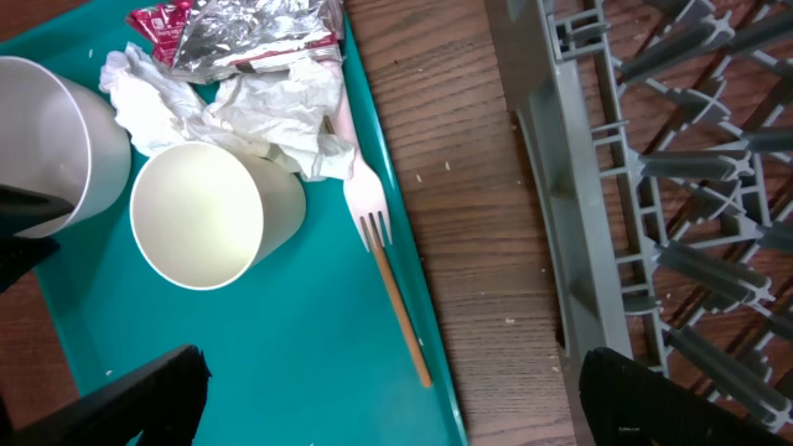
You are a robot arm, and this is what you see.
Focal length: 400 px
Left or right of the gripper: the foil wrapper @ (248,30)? I'm going with left.
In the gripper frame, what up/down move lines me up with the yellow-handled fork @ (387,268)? Move 7.1 centimeters down.
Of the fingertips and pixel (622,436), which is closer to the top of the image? The fingertips are closer to the top edge than pixel (622,436).
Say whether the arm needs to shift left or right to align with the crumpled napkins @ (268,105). Left!
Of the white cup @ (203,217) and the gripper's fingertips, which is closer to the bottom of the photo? The gripper's fingertips are nearer the bottom of the photo than the white cup @ (203,217).
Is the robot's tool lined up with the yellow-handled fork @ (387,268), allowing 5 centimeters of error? no
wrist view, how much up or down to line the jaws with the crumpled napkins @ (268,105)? That's 3.3 centimeters up, gripper frame.
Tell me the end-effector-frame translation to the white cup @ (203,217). It's 11.9 centimeters left, 3.0 centimeters down and 15.5 centimeters forward in the gripper's frame.
